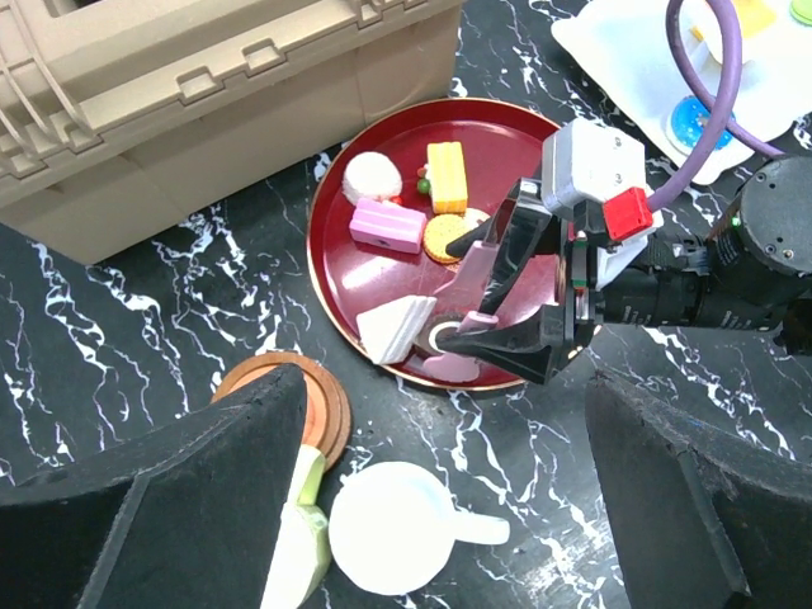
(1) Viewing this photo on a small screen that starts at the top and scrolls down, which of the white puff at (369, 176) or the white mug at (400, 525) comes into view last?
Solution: the white mug
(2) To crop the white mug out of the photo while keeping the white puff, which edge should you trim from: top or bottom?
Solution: bottom
